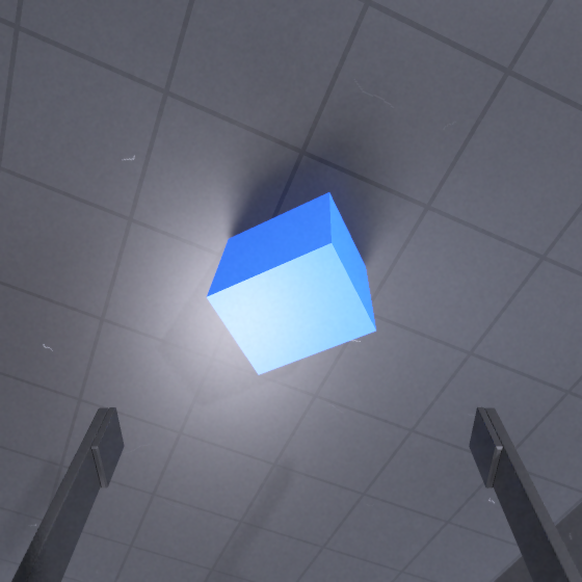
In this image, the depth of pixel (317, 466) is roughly 29.4 centimeters.
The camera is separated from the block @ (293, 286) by 17.8 centimeters.
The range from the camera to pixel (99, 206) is 22.1 centimeters.
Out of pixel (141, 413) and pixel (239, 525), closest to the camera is pixel (141, 413).
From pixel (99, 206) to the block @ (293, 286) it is 10.0 centimeters.
